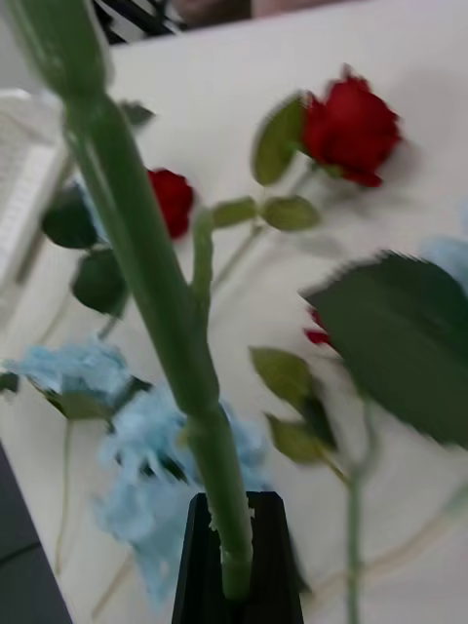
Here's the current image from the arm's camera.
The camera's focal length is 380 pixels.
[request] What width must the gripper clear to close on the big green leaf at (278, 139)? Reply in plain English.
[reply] Somewhere near 3.3 centimeters.
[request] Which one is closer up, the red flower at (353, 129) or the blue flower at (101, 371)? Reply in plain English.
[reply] The red flower is the nearer one.
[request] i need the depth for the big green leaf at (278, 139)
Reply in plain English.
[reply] It's 30.7 centimeters away.
